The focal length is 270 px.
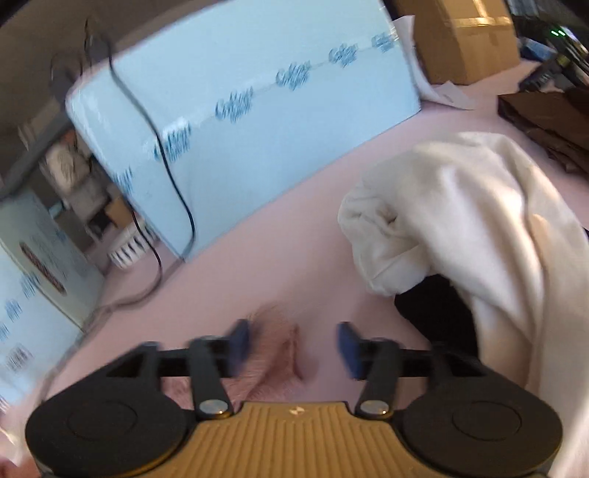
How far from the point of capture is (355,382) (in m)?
0.15

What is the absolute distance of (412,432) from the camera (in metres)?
0.05

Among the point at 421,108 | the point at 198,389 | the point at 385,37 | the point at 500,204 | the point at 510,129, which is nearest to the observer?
the point at 198,389

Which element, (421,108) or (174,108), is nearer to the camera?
(174,108)

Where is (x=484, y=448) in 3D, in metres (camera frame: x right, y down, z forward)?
(0.038, 0.038, 0.035)

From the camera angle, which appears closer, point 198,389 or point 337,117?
point 198,389

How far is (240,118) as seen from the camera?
0.961ft

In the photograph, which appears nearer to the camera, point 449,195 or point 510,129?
point 449,195

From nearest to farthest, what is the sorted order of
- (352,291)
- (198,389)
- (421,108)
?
(198,389) < (352,291) < (421,108)

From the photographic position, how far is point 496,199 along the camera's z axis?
3.68 inches

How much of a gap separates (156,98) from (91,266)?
399 millimetres

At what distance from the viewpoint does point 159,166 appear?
27.8cm

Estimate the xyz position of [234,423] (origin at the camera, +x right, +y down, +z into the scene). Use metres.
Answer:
(-0.013, 0.035, 0.051)

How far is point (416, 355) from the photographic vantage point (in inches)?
3.21

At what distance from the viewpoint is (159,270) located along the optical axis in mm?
382

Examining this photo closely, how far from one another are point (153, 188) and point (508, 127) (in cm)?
46.5

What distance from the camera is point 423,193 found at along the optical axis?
0.360 feet

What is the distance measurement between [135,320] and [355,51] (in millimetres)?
478

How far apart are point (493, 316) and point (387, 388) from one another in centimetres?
7.3

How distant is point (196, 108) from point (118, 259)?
0.30 metres

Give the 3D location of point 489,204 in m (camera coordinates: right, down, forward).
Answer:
(0.084, -0.024, 0.096)

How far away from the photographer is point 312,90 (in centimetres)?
30.8

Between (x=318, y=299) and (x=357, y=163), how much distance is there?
0.21 meters
